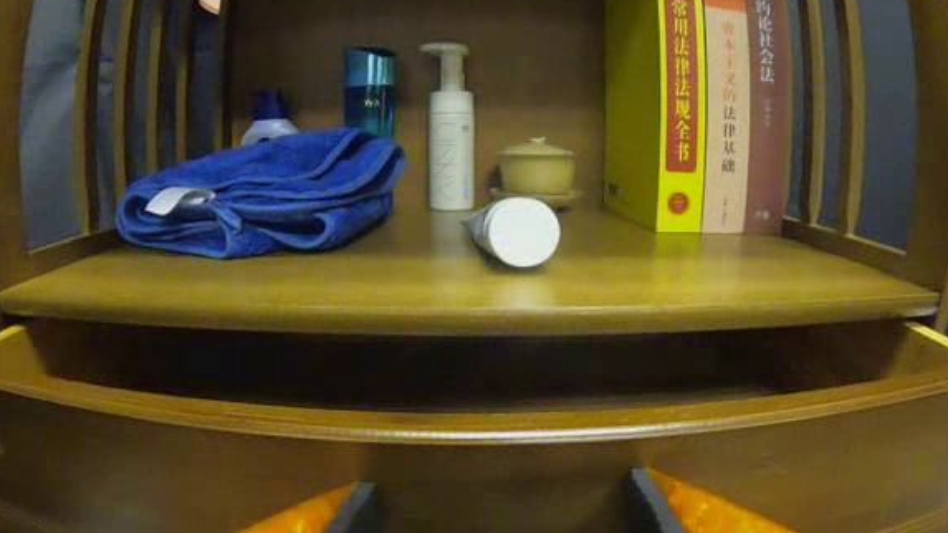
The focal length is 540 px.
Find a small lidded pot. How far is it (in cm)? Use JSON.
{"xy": [536, 168], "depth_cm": 48.5}
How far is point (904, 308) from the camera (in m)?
0.238
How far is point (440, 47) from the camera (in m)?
0.486
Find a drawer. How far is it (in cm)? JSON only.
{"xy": [485, 470], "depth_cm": 14.1}
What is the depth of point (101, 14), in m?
0.274
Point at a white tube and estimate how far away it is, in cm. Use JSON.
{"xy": [515, 230], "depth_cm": 27.7}
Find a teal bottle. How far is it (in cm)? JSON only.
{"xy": [369, 90], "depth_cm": 48.5}
